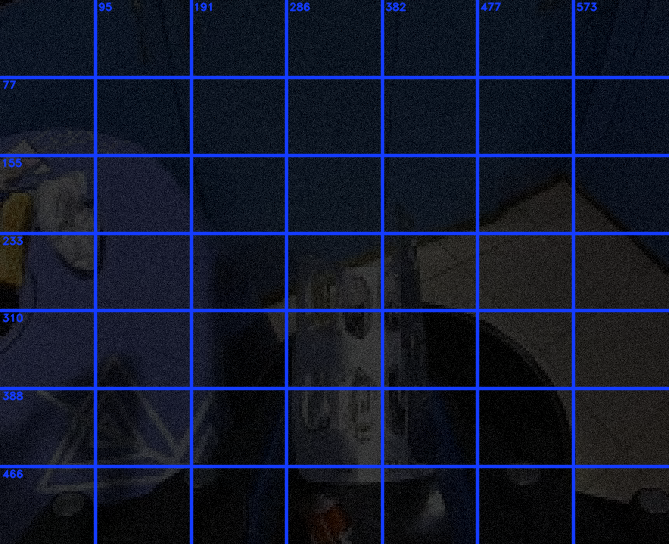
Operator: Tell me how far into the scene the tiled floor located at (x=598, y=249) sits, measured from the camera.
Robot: Maybe 42.8 inches.
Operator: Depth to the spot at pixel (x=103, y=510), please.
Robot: Roughly 2.7 inches.
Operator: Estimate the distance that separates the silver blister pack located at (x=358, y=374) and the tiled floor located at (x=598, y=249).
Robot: Estimated: 47.3 inches.
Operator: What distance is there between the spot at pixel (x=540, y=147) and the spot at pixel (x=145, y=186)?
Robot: ~41.9 inches
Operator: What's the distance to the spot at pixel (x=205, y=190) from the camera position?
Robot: It's about 27.0 inches away.
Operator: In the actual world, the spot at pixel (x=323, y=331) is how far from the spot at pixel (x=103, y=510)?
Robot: Approximately 3.4 inches.
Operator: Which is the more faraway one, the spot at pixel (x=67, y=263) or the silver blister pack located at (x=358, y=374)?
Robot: It's the spot at pixel (x=67, y=263).
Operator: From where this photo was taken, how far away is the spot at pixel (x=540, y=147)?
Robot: I'd estimate 42.2 inches.
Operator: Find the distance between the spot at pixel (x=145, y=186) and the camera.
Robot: I'd say 12.3 inches.
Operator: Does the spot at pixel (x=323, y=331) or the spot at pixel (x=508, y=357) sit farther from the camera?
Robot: the spot at pixel (x=508, y=357)
